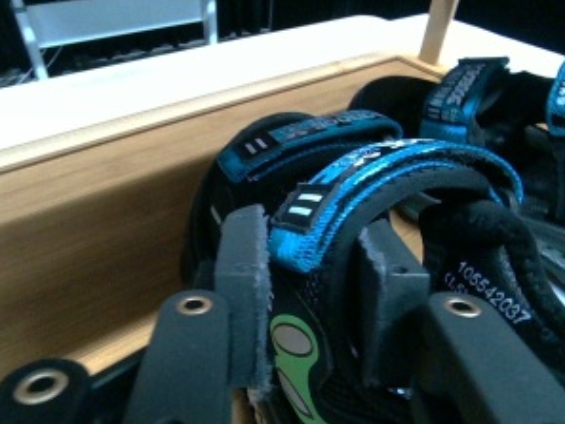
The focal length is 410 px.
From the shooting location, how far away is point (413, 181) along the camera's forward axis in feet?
0.30

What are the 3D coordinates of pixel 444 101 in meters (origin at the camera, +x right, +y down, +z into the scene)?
(0.069, -0.047, 0.180)

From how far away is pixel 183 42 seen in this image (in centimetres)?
228.4

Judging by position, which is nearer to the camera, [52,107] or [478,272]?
[478,272]

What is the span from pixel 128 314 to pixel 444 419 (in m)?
0.14

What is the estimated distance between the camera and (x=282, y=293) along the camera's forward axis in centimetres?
8.7

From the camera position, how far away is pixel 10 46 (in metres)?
1.80

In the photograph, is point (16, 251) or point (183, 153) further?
point (183, 153)

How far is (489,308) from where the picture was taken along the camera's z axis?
7.0 centimetres

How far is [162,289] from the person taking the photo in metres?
0.18

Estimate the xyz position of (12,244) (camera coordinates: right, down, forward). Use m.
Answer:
(-0.130, 0.016, 0.193)

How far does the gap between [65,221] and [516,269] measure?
0.20 m

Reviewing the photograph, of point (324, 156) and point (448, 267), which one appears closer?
point (448, 267)

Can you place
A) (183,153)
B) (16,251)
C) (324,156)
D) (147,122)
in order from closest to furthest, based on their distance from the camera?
(324,156) < (16,251) < (183,153) < (147,122)

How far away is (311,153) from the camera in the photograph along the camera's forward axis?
133 mm

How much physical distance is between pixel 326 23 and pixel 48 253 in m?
0.43

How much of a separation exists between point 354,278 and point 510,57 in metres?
0.42

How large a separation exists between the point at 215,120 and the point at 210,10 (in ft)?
6.07

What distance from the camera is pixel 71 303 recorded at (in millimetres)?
170

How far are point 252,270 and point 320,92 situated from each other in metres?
0.28

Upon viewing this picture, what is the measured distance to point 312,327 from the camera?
0.275 ft

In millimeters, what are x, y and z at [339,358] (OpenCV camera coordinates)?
(11, 29, 83)

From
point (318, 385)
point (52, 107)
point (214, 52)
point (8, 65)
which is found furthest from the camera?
point (8, 65)
